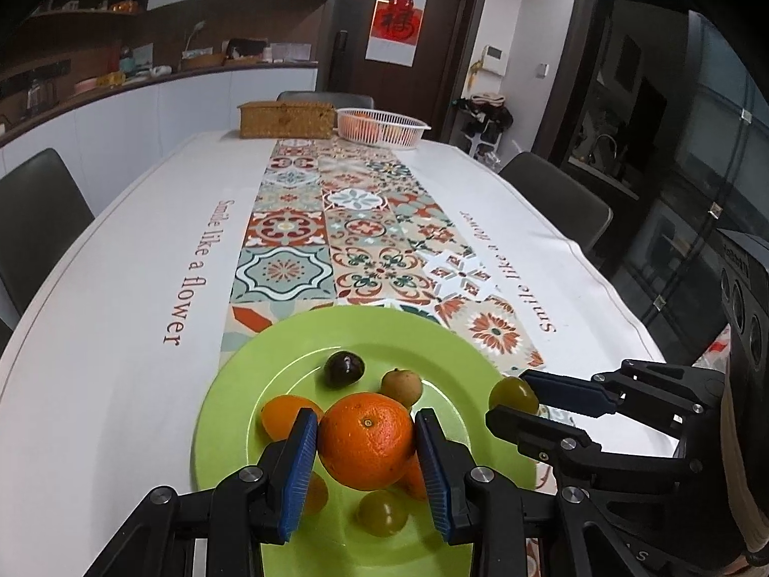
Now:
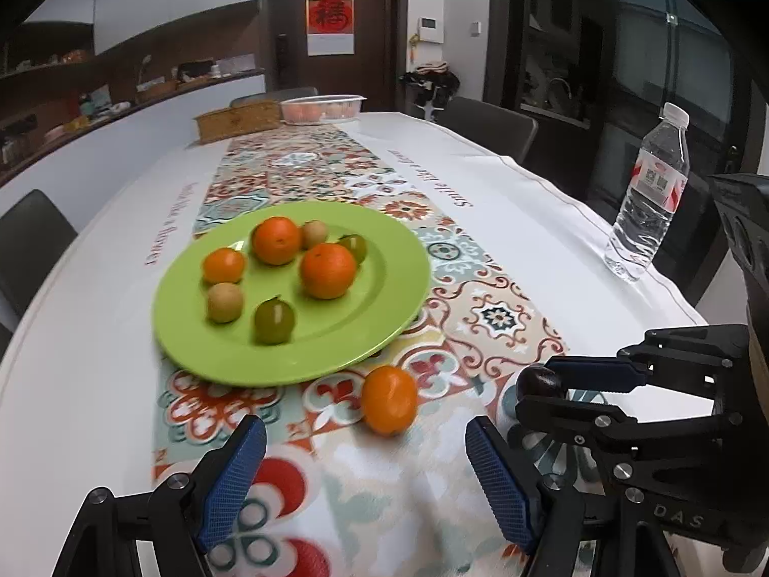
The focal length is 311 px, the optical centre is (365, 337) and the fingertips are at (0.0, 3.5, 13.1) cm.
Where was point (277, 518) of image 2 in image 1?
out of view
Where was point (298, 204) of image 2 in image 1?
[372, 300]
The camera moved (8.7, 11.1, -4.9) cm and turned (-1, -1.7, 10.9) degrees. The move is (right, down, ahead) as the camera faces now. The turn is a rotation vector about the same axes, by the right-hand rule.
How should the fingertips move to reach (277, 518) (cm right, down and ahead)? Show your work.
Same point in image 1: out of view, so can't triangulate
Estimated depth ≈ 12.9 cm
Right of the camera ≈ -4.3 cm
Down from the camera ≈ 8.8 cm
Offset = (right, down, depth) − fingertips = (-4.3, 8.8, 12.9) − (0.0, 3.5, 13.1) = (-4.3, 5.3, -0.2) cm
Would the fingertips close on that exact spot? no
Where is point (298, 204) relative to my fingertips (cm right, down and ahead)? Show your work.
Same point in image 1: (372, 300)
Lens distortion: too large to triangulate
Estimated depth ≈ 29.8 cm
Right of the camera ≈ -7.0 cm
Down from the camera ≈ -13.8 cm
Offset = (right, down, depth) − fingertips = (-7.0, -13.8, 29.8) − (0.0, 3.5, 13.1) = (-7.0, -17.3, 16.7) cm
Would the fingertips close on that exact spot? no
